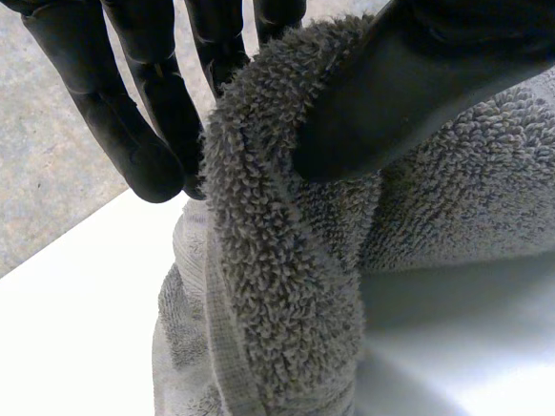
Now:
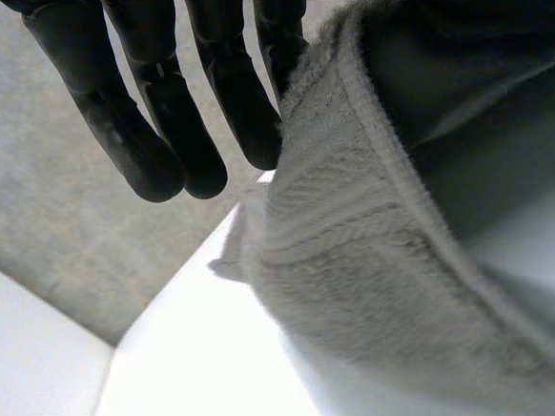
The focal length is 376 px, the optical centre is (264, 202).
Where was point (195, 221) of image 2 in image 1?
[10, 250]
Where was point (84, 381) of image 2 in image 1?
out of view
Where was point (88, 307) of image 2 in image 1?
out of view
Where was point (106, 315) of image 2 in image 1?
out of view
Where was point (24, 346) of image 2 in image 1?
out of view
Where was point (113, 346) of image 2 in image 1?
out of view
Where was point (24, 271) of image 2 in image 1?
out of view
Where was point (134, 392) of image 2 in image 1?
out of view
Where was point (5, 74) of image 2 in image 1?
out of view
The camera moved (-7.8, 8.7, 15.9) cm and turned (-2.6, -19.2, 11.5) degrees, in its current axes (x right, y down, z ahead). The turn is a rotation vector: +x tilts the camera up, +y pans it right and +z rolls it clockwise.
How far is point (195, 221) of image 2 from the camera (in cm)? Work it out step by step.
Match in image 1: (10, 250)
Lens distortion: small
With the camera's turn undone = (10, 250) rotated by (2.6, 19.2, -11.5) degrees = (175, 258)
Parallax in y = 258 - 221 = 37 px
Pixels from centre = 258 - 202 = 56 px
Depth = (focal length × move down - pixels from centre × move ahead) / parallax = (376 × 8.7 - 56 × 15.9) / 37 = (3271.2 - 890.4) / 37 = 2380.8 / 37 = 64.3 cm
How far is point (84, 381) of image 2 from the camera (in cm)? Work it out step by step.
Match in image 1: out of view, so can't triangulate
Depth by eye ≈ 49.1 cm
